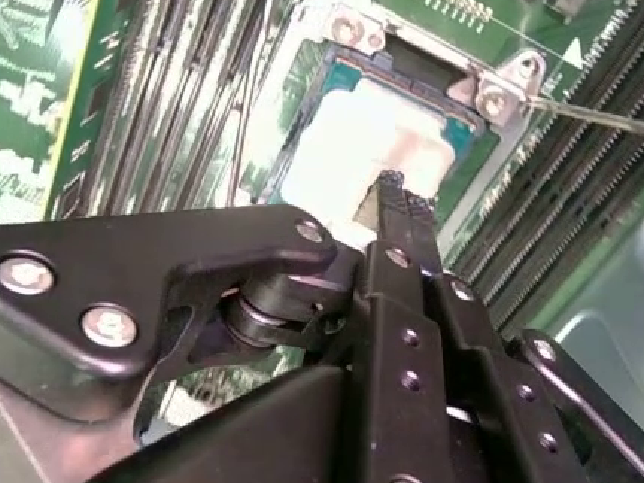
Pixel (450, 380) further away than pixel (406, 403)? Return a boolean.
True

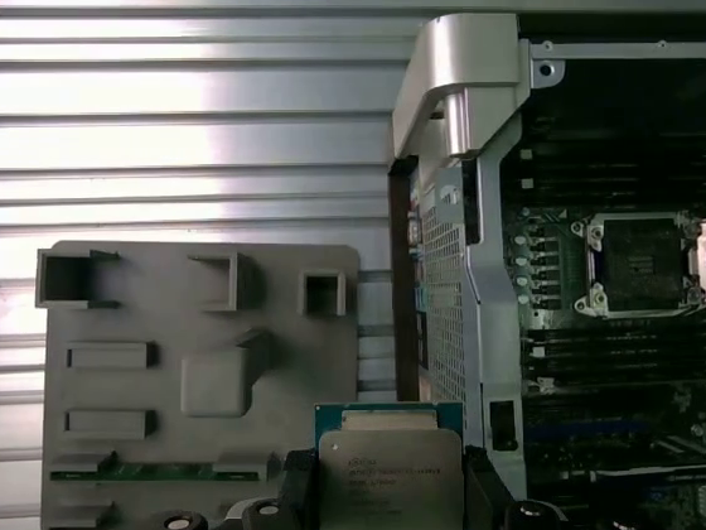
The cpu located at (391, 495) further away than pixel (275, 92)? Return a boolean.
False

